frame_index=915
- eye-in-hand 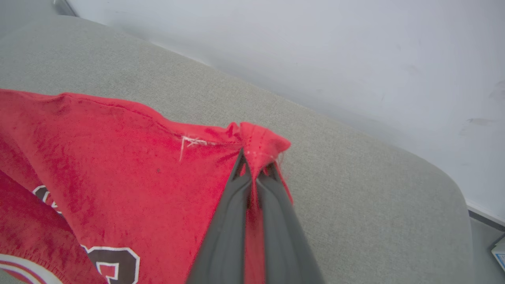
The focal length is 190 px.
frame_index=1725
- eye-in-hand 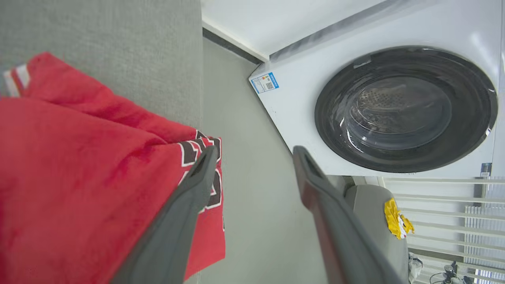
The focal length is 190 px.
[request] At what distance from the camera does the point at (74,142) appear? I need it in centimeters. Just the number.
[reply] 13.4
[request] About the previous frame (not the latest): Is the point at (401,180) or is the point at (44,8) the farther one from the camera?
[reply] point at (44,8)
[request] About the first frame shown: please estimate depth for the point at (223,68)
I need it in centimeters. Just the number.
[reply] 63.9
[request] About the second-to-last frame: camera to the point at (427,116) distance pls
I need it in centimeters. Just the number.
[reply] 46.0
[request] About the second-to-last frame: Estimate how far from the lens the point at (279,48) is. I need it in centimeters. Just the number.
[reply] 49.5
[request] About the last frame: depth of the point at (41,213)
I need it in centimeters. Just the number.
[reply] 11.7
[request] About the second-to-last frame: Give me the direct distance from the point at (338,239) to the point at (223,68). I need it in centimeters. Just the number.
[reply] 56.9
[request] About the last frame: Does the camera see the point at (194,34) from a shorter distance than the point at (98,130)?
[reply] nope
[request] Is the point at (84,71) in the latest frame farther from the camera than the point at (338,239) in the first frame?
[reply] nope
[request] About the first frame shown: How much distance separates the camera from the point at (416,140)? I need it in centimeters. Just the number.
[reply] 52.1
